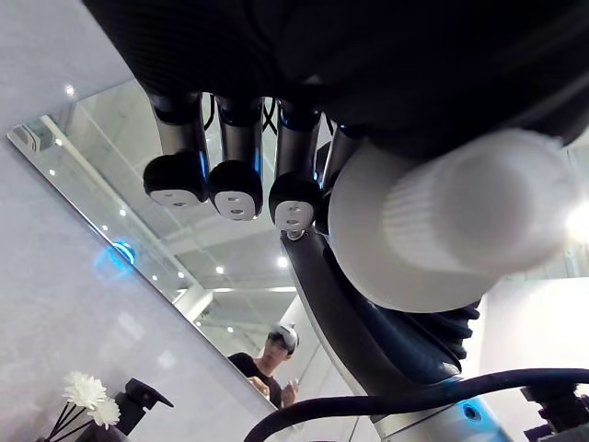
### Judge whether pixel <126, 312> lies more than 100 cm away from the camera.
no

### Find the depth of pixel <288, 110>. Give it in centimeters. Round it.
10 cm

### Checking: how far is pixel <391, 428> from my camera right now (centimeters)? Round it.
20 cm

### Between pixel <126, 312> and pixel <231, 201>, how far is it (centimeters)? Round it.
55 cm

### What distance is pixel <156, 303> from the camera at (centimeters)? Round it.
59 cm

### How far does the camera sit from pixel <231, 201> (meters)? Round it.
0.13 m

